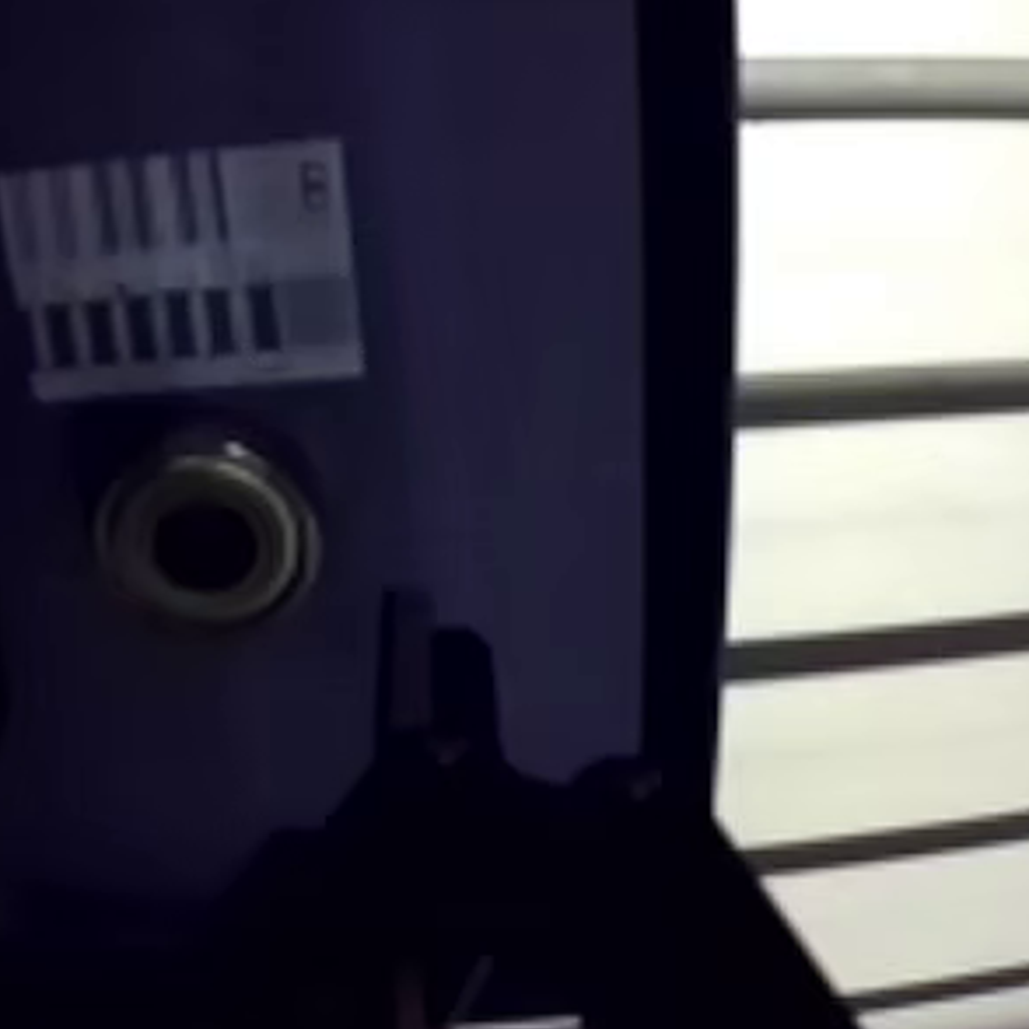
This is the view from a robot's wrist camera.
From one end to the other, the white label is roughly 0.050 meters.
